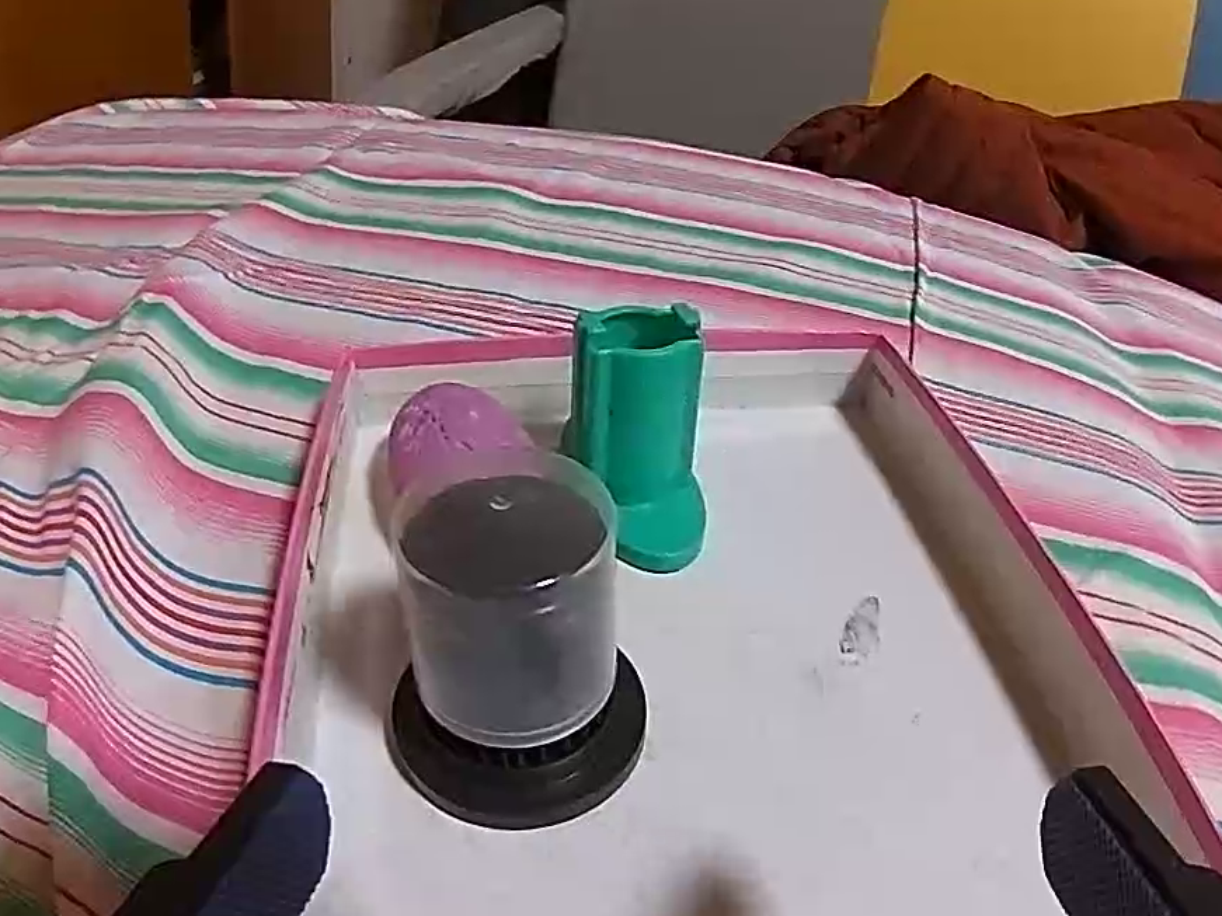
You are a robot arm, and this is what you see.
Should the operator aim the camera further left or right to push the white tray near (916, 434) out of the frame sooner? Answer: Left.
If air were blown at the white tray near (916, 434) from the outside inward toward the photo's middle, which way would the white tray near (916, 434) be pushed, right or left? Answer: Left.
